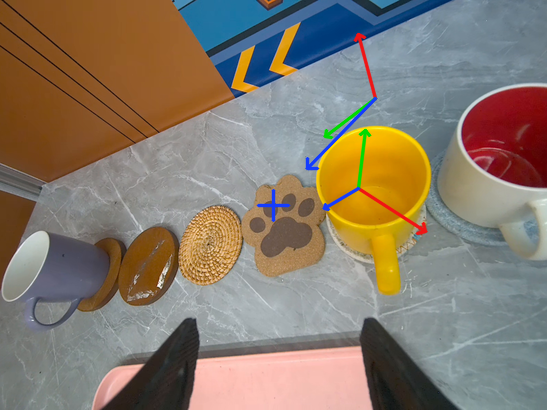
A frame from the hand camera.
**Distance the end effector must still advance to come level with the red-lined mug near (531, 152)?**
approx. 135 mm

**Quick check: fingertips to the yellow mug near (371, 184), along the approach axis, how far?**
approx. 168 mm

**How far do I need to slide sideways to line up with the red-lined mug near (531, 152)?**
222 mm to the right

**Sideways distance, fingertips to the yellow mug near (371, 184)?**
100 mm to the right

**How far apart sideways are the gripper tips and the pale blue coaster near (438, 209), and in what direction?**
162 mm to the right

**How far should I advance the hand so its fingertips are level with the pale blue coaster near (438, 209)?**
approx. 142 mm

